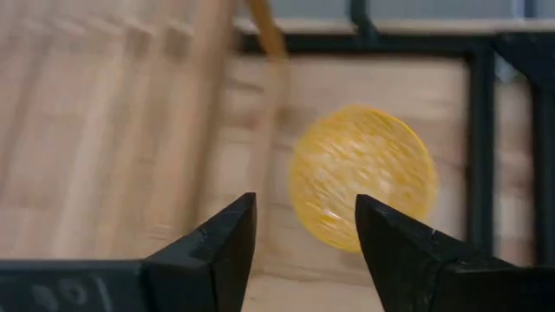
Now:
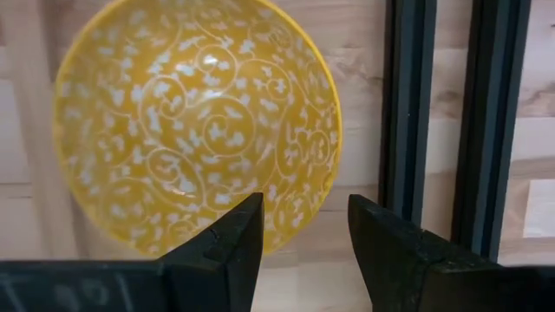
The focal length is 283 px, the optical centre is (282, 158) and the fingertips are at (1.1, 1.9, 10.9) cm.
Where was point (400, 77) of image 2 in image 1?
[475, 167]
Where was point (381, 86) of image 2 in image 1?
[462, 171]
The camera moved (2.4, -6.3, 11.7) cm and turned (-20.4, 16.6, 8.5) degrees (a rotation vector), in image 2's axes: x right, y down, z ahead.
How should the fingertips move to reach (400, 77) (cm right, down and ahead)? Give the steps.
Same point in image 1: (475, 167)
Lens distortion: small
Corrected for the turn = (475, 167) rotated by (20.4, -16.6, -8.5) degrees = (372, 47)
Parallax in y = 47 − 77 = -30 px
Pixels from centre = 47 − 158 = -111 px
Depth = (focal length × move down − pixels from centre × move ahead) / parallax = (283 × (-6.3) − (-111) × 11.7) / (-30) = (-1782.9 − (-1298.7)) / (-30) = -484.2 / (-30) = 16.1 cm
Right of the camera = (x − centre x) × depth / focal length = (400 − 282) × 16.1 / 283 = 6.7 cm
Down from the camera = (y − centre y) × depth / focal length = (77 − 158) × 16.1 / 283 = -4.6 cm
Offset = (right, down, depth) − fingertips = (6.7, -4.6, 16.1) − (1.1, 1.9, 10.9) = (5.6, -6.5, 5.2) cm
If I closed now, would that point be between the fingertips? no
